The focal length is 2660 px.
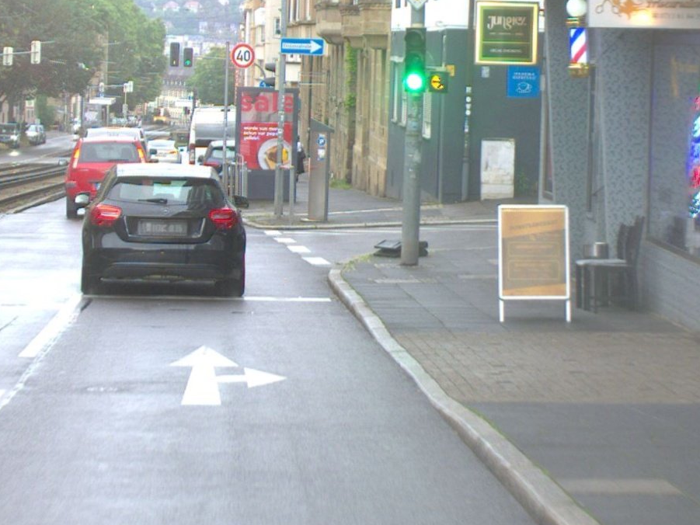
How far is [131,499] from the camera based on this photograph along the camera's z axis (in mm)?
12210

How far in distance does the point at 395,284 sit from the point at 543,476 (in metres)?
17.3

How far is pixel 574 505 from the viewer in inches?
460

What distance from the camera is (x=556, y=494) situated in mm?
11967

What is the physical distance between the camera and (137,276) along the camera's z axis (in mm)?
27702

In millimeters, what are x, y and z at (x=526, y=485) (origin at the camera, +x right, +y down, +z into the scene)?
(827, 1040, 12571)

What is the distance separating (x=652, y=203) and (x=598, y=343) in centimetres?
428

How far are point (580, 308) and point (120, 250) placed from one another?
497cm

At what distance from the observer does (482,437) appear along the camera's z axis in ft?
49.2

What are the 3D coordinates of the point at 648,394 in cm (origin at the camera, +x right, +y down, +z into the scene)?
(196, 87, 1764)

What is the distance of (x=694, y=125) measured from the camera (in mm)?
25870

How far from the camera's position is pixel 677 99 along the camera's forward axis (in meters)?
25.7

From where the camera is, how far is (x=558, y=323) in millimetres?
23833

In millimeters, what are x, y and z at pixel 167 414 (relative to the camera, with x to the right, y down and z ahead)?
(-1109, 918, 16168)

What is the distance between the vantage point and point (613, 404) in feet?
56.0

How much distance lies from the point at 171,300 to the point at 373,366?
27.9 feet

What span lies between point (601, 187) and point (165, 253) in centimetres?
535
